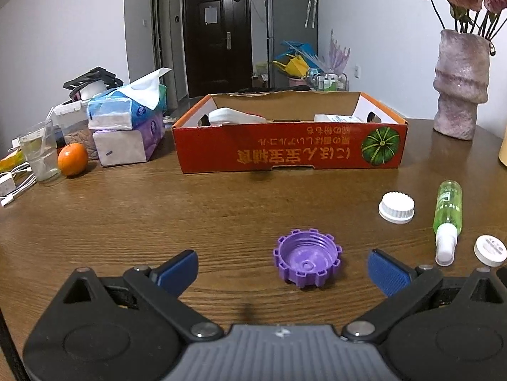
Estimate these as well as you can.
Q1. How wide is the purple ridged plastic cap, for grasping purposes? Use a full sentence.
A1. To fit around the purple ridged plastic cap, the fingers should spread 5.3 centimeters.

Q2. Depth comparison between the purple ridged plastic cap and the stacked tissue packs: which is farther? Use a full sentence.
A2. Between the purple ridged plastic cap and the stacked tissue packs, the object deeper in the scene is the stacked tissue packs.

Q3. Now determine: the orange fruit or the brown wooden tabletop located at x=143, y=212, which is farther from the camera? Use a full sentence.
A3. Between the orange fruit and the brown wooden tabletop, the object deeper in the scene is the orange fruit.

